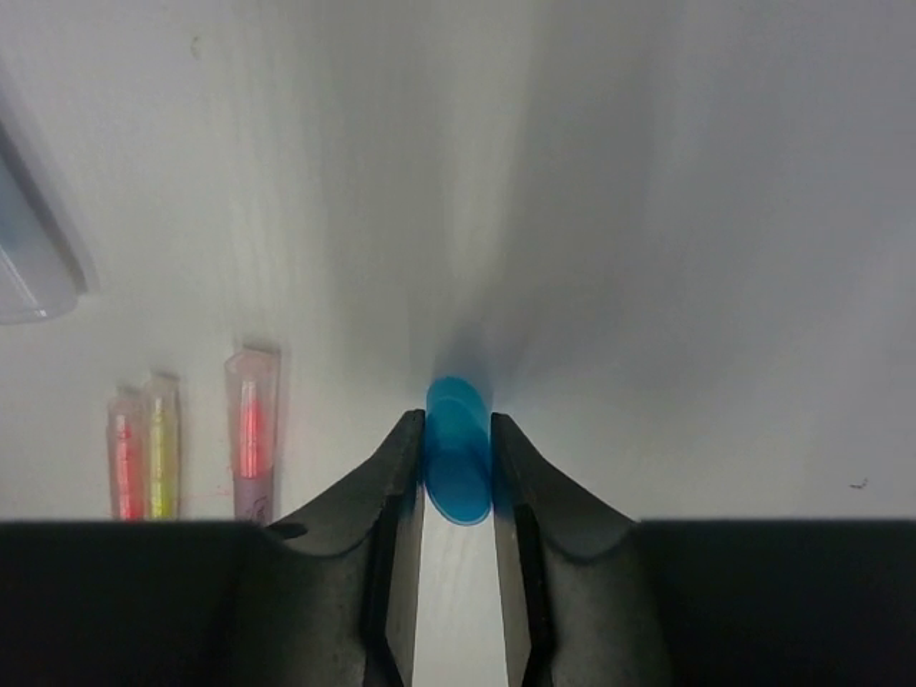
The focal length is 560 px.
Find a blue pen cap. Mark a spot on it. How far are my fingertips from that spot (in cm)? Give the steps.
Where the fingertips would meet: pixel (457, 422), depth ~ 14.9 cm
Blue pen cap: pixel (455, 437), depth ~ 14.0 cm
Ahead = object depth - fingertip depth = 14.0 - 14.9 = -0.9 cm
Right of the fingertips ~ 0.0 cm
Down from the fingertips ~ 0.2 cm
Distance = sqrt(ahead**2 + right**2 + down**2) = sqrt((-0.9)**2 + 0.0**2 + 0.2**2) = 0.9 cm
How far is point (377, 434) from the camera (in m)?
0.122
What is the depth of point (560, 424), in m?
0.162
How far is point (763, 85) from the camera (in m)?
0.111
